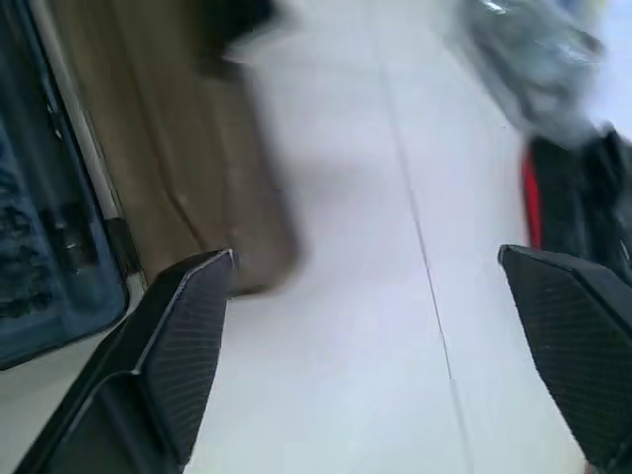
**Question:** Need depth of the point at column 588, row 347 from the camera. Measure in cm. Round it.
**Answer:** 7 cm

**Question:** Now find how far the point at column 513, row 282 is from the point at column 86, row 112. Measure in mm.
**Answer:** 190 mm

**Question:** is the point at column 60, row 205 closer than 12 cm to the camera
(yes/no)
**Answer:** no

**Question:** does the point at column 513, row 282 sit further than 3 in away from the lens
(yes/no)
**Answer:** yes

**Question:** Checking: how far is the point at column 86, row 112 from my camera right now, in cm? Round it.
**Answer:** 18 cm

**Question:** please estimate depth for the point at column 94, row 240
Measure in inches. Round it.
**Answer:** 7 in

